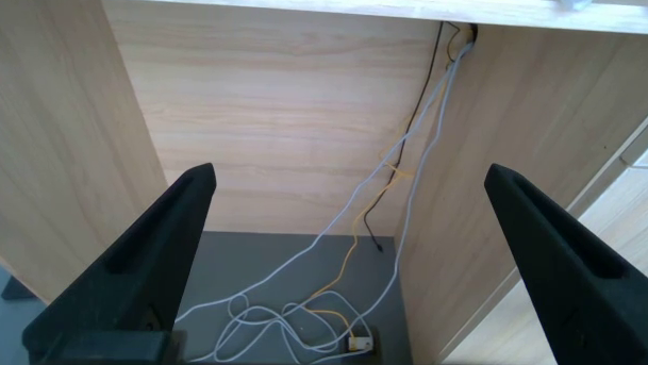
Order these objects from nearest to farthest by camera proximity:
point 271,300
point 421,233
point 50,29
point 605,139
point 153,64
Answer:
point 605,139 < point 50,29 < point 153,64 < point 421,233 < point 271,300

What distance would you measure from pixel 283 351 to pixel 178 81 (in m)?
0.744

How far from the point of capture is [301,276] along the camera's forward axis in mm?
1120

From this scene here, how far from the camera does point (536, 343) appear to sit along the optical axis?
710mm

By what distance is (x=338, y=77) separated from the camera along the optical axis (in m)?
0.820

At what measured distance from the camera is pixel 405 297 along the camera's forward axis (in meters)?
1.079

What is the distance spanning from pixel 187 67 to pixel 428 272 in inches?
29.22

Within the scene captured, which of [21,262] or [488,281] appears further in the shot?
[488,281]

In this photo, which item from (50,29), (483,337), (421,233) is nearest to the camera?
(50,29)

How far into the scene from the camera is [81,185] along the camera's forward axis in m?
0.656

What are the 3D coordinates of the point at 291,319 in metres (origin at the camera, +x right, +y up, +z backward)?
(-0.094, -0.399, -1.038)

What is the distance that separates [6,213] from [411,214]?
34.39 inches

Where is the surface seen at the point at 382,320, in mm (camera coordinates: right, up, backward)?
(173, -409, -1053)

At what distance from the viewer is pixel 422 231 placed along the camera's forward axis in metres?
0.948

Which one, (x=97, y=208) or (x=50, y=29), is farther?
(x=97, y=208)

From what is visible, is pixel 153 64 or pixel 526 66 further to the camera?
pixel 153 64

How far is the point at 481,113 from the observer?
2.208 feet

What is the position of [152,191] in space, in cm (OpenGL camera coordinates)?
(-44.8, -2.5, -95.9)

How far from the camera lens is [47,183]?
1.897ft

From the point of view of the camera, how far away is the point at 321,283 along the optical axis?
110.7cm

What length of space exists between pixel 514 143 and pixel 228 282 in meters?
0.869

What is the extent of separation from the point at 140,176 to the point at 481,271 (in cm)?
78.1

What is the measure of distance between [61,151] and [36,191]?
0.279 ft
